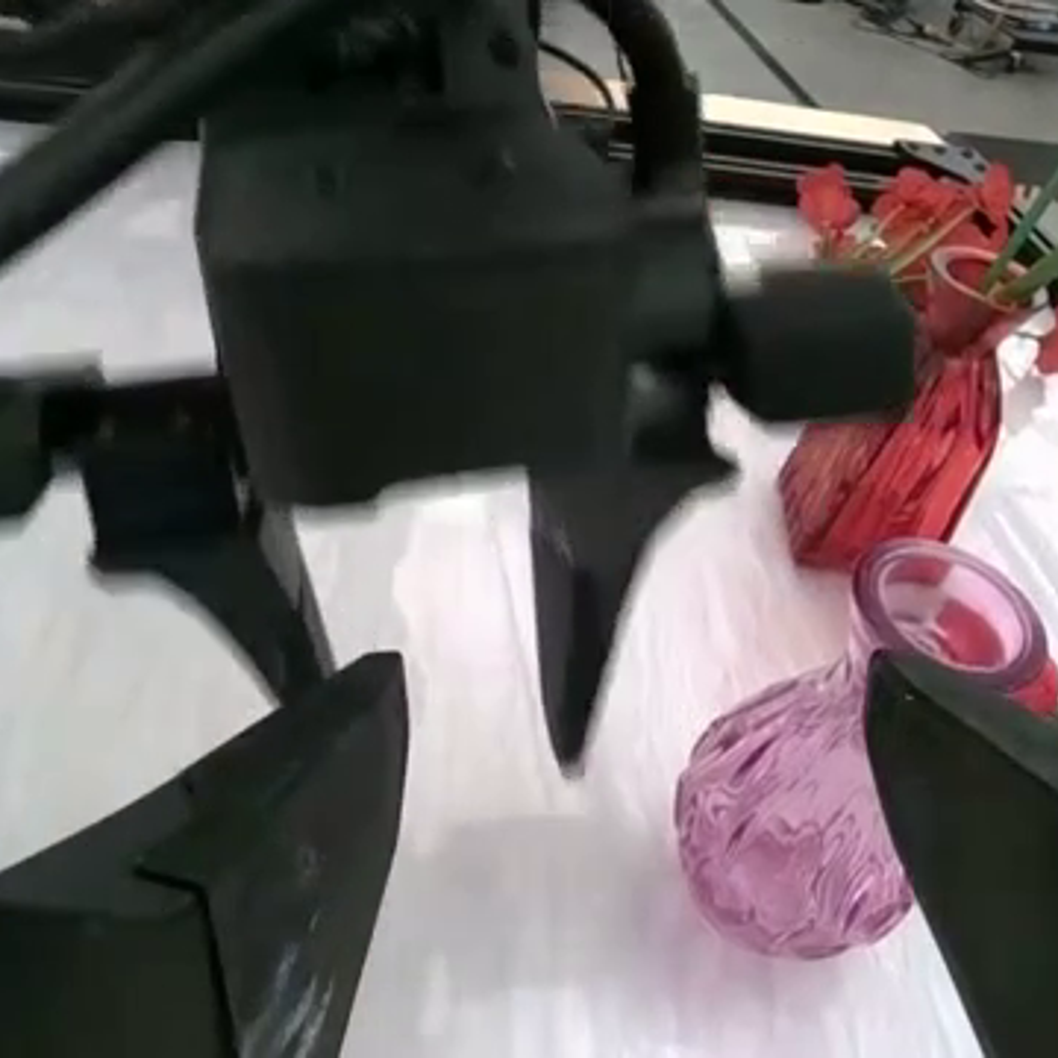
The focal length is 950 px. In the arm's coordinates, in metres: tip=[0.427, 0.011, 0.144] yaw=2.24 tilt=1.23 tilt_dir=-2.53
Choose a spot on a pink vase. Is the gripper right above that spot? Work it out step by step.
Pink vase: at (803, 794)
Going straight down, the gripper lands: below the picture
Error right in the picture ~ 0.056 m
Error up in the picture ~ 0.045 m
Picture right, in the arm's axes = (cos(yaw), sin(yaw)) = (cos(2.24), sin(2.24)) = (-0.620, 0.784)
Picture up, in the arm's axes = (-sin(yaw), cos(yaw)) = (-0.784, -0.620)
Move = error right * picture right + error up * picture up = 0.056 * (-0.620, 0.784) + 0.045 * (-0.784, -0.620) = (-0.070, 0.016) m
New position = tip + move = (0.427, 0.011) + (-0.070, 0.016) = (0.357, 0.027) m
Distance to move = sqrt((-0.070)**2 + 0.016**2) = 0.072 m
Lined up (within 0.02 m)? 0.072 >= 0.02, so no
